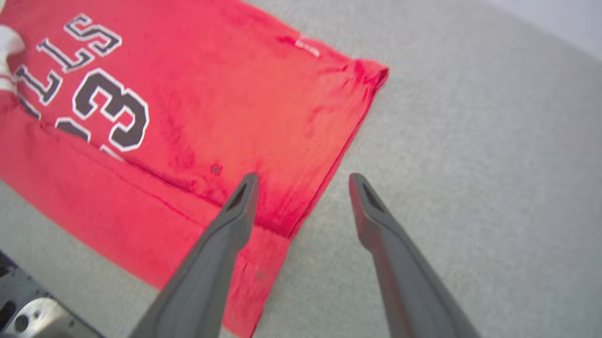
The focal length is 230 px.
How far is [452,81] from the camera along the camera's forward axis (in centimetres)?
21.8

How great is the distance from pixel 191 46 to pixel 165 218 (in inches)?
6.19

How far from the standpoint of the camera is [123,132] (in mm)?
191

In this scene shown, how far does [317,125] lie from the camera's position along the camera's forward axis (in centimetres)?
19.6

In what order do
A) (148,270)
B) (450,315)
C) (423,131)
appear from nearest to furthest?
(450,315), (148,270), (423,131)

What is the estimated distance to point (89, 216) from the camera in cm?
17.2

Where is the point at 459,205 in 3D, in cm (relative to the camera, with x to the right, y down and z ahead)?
(13.1, 3.3, 18.5)

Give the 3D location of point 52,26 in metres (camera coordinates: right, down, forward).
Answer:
(-0.253, -0.143, 0.222)

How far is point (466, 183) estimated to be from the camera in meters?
0.190

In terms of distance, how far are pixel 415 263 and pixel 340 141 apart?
0.135 metres

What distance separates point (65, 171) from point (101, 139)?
36 mm

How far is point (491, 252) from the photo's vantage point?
0.578 feet

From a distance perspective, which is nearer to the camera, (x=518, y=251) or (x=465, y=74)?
(x=518, y=251)

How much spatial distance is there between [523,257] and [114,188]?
12.82 inches

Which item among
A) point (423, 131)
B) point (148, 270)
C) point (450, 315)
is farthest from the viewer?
point (423, 131)

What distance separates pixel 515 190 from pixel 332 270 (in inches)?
6.73

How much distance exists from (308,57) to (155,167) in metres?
0.163

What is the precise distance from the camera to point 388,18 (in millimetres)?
237

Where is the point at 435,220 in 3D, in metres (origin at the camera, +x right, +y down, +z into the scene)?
(0.108, 0.044, 0.181)

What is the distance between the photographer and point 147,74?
0.674ft

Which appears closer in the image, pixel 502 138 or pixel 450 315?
pixel 450 315

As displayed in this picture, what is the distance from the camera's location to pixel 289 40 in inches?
8.56
